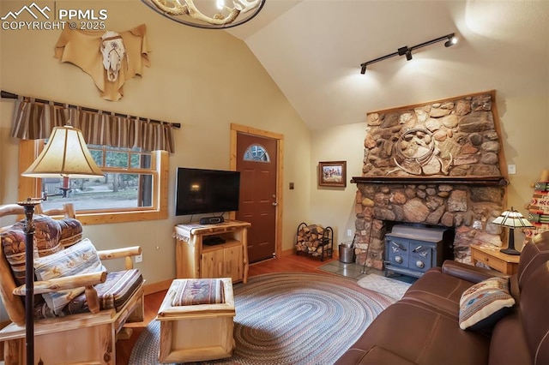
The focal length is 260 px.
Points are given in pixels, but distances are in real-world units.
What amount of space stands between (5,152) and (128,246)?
51.8 inches

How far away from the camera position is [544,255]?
1404 mm

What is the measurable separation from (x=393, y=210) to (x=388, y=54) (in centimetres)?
213

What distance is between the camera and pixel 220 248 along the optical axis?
10.0 feet

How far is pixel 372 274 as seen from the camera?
3.66 m

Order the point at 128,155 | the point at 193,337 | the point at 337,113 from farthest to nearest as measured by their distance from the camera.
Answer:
the point at 337,113
the point at 128,155
the point at 193,337

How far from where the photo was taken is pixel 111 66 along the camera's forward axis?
2.56 meters

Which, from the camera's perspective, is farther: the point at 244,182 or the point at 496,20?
the point at 244,182

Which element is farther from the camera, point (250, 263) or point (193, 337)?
point (250, 263)

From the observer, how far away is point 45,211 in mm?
2277

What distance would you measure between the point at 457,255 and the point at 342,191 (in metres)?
1.88

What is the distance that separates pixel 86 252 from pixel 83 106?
143cm

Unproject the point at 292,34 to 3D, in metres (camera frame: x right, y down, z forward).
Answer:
(0.25, -1.99, 3.45)

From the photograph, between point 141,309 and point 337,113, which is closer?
point 141,309

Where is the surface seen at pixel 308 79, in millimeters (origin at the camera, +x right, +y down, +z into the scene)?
(532, -1623, 4020)

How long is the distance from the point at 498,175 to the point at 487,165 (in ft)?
0.51

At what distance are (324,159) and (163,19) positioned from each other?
3.24 m

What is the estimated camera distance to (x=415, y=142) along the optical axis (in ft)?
11.9

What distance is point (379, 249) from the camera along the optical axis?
394cm

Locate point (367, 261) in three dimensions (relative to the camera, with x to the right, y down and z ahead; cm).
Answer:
(146, 124, 402)

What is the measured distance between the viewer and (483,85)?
10.1 ft

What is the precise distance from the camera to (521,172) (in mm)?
2988

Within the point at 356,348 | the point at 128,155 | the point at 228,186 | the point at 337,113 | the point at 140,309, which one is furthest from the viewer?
the point at 337,113
